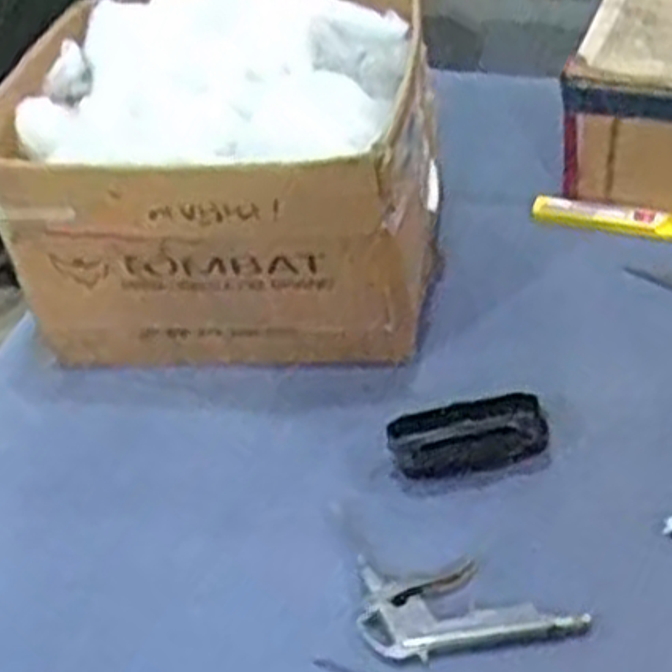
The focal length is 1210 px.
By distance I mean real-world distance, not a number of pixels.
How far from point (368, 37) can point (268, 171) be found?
193mm

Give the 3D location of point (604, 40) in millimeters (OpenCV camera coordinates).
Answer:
(243, -268, 1082)

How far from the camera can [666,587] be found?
74.8cm

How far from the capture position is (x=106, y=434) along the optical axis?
0.906 m

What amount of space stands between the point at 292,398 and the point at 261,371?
0.129 feet

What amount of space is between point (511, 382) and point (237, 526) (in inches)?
8.89

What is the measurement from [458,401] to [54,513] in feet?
0.985

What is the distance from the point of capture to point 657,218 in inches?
41.24

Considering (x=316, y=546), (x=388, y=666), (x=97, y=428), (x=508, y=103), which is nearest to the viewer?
(x=388, y=666)

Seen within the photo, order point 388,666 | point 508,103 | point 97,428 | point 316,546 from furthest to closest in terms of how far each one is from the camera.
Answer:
point 508,103 > point 97,428 > point 316,546 > point 388,666

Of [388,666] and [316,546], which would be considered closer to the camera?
[388,666]

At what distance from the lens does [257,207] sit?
82.9 centimetres

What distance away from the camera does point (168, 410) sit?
36.18 inches

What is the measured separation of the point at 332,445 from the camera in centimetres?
88.1

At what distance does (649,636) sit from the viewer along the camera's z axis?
72.1 centimetres

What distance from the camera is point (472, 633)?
0.736 metres

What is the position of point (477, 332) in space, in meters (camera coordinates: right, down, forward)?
(0.112, -0.003, 0.955)

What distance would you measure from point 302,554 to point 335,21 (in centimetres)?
40.9

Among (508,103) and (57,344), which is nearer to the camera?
(57,344)

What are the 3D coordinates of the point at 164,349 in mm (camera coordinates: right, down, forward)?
(-133, 11, 957)

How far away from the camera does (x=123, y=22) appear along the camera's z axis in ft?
3.094

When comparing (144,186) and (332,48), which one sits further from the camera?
(332,48)

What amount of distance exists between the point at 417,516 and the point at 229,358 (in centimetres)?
22.4
